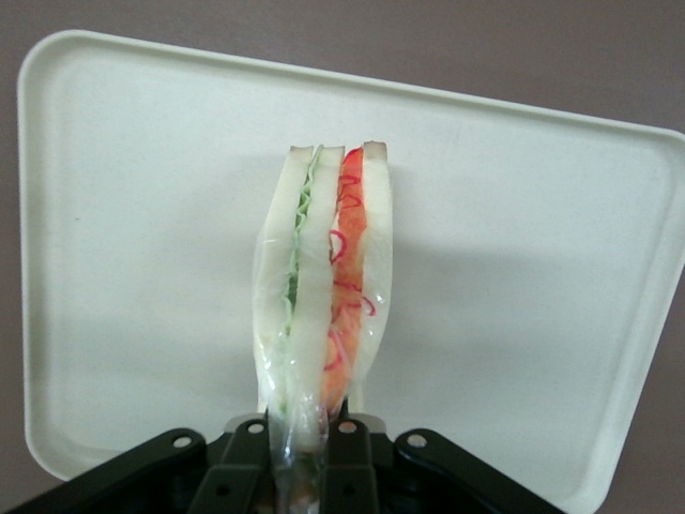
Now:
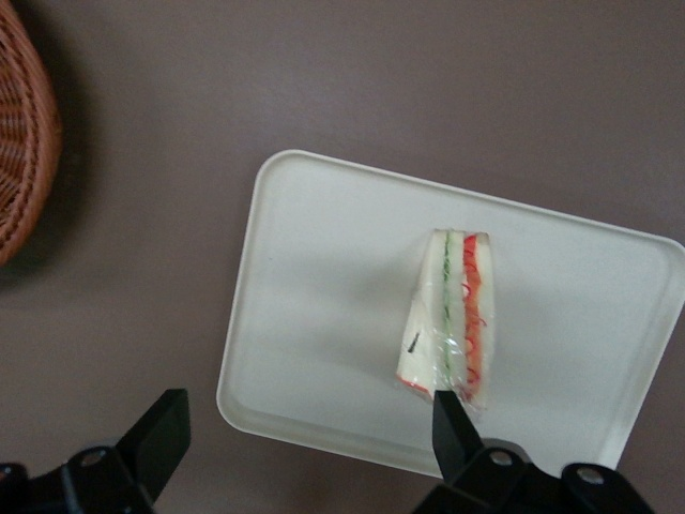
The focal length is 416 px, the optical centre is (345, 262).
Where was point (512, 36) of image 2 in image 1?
out of view
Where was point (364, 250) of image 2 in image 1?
[219, 191]
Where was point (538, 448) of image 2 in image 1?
[508, 453]
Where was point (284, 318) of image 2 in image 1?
[115, 308]
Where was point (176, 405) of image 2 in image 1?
on the gripper
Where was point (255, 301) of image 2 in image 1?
[65, 286]
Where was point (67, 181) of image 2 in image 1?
out of view
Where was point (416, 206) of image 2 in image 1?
[290, 113]
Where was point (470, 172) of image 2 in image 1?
[367, 53]
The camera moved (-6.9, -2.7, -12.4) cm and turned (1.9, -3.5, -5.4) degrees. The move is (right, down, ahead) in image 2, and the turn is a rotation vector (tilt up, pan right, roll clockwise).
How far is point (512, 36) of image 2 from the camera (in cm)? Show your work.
In image 1: out of view, so can't triangulate
Depth: about 32.6 cm
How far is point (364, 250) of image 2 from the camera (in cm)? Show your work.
In image 1: (219, 191)
Lens distortion: small
With the camera's turn undone = (219, 191) rotated by (-1.9, 3.5, 5.4) degrees = (253, 196)
Disparity in x = 253 - 364 = -111 px
Pixels from centre = 253 - 345 = -92 px
Depth = (focal length * move right - pixels from centre * move ahead) / disparity = (416 * (-6.9) - (-92) * (-12.4)) / (-111) = (-2870.4 - 1140.8) / (-111) = -4011.2 / (-111) = 36.1 cm
